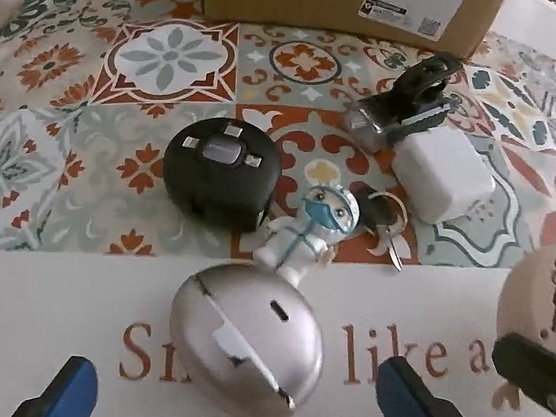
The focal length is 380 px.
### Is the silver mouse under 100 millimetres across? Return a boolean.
true

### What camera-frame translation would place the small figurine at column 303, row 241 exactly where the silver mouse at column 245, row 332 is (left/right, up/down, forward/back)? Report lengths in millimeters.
24 to the left / 32 down / 28 back

